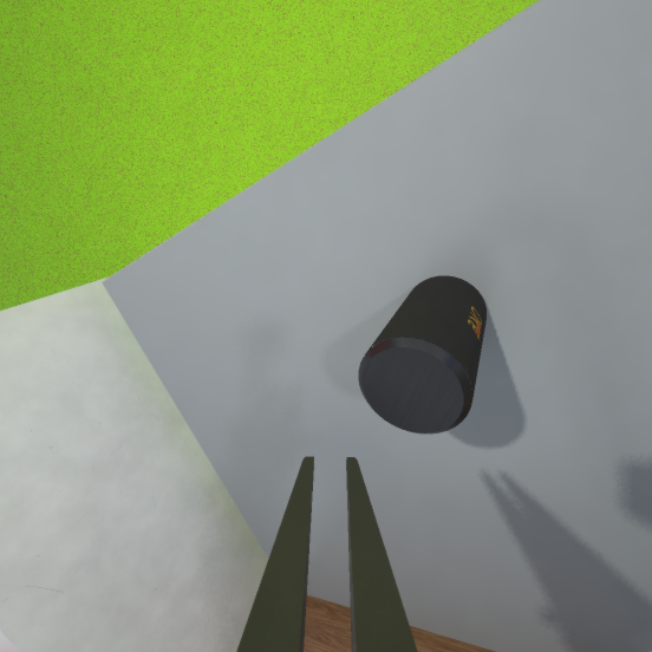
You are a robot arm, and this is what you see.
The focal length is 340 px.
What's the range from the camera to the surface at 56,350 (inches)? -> 19.1in
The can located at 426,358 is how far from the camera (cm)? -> 18.1cm
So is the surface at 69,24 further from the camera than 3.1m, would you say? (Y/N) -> N
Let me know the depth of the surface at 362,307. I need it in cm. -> 32.7cm
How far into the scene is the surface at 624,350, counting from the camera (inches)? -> 9.7in
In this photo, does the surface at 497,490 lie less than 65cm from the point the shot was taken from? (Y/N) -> Y
